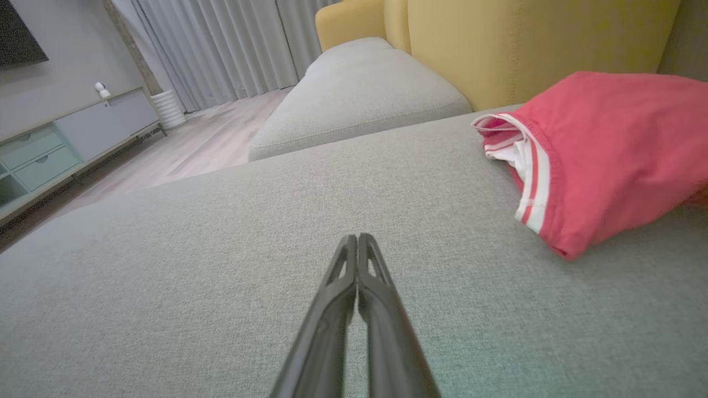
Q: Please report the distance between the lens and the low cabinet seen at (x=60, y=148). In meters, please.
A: about 1.802 m
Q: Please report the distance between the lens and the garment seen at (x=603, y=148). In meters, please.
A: about 0.174 m
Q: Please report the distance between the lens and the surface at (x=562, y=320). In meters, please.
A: about 0.148 m
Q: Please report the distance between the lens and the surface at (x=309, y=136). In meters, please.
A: about 0.638 m
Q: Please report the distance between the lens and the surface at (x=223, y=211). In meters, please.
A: about 0.308 m
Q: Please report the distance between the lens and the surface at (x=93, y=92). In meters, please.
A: about 2.403 m
